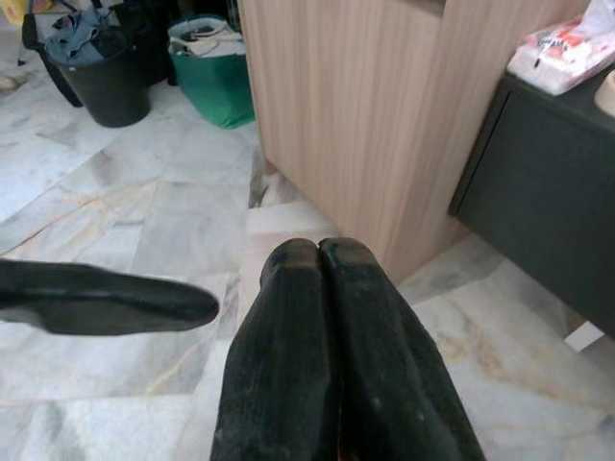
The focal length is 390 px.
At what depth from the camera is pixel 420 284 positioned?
1.025 m

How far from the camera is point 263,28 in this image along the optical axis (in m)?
0.846

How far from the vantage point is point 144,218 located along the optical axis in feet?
3.943

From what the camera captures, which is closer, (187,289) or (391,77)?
(187,289)

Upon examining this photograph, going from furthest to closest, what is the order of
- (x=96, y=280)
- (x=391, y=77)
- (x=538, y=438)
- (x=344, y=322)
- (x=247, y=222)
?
(x=247, y=222), (x=538, y=438), (x=391, y=77), (x=96, y=280), (x=344, y=322)

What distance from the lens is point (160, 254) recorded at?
1114 mm

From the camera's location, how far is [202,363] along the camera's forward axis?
0.912 meters

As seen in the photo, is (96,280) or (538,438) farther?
(538,438)

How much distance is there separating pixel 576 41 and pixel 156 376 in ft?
3.360

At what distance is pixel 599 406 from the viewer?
83.6 centimetres

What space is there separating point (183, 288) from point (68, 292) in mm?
37

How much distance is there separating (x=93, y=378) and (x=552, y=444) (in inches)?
39.95

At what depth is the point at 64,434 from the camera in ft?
2.730

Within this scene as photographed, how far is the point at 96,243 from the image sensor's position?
1153 millimetres

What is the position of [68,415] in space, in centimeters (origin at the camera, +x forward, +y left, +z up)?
(85.6, 52.6, -41.8)

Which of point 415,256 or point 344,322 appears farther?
point 415,256

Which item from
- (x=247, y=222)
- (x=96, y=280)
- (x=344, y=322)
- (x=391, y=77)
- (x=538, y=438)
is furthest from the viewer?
(x=247, y=222)

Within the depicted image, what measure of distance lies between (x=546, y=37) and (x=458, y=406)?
0.695m

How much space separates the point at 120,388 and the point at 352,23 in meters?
0.899

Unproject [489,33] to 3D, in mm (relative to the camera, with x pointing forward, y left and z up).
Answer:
(544, -260, 274)

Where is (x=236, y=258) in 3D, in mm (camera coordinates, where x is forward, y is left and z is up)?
(1088, 194, -90)

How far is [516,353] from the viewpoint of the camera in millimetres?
903

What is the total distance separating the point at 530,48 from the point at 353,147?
0.339 meters
